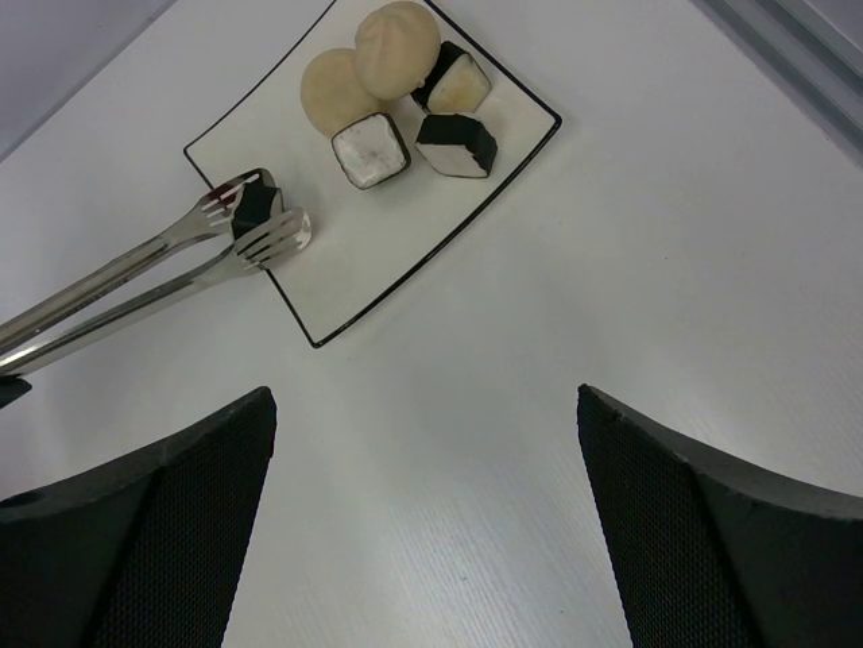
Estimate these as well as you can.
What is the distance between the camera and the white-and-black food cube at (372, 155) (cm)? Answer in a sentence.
The camera is 34.8 centimeters from the white-and-black food cube at (372, 155).

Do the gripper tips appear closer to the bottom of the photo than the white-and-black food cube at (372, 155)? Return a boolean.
True.

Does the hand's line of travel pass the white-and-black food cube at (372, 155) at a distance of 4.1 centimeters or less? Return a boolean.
false

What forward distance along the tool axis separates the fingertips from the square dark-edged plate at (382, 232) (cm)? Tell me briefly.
20.8 centimeters from the fingertips.

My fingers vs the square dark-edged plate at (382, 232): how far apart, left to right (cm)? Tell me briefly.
Probably 2.9 centimeters to the left.

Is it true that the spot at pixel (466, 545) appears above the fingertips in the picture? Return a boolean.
False.

